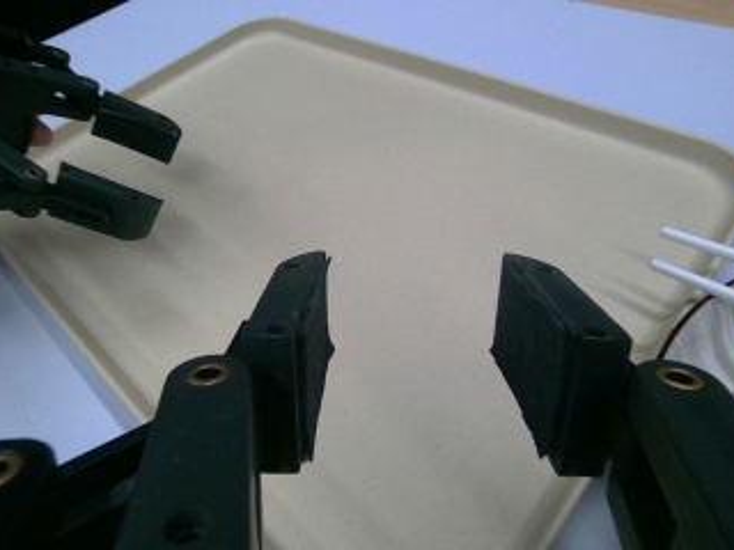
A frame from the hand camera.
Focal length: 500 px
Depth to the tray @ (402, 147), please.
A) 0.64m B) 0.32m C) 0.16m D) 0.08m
B) 0.32m

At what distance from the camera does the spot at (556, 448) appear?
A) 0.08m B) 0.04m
A) 0.08m

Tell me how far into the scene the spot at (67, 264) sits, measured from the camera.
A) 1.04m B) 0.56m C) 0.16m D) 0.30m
D) 0.30m

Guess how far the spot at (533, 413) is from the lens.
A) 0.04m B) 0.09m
B) 0.09m

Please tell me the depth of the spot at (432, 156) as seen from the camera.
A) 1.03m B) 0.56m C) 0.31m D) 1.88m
C) 0.31m

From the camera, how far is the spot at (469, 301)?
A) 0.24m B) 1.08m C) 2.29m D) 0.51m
A) 0.24m

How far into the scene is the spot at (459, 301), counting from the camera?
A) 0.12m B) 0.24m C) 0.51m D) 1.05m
B) 0.24m

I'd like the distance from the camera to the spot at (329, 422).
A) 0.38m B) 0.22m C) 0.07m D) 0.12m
B) 0.22m

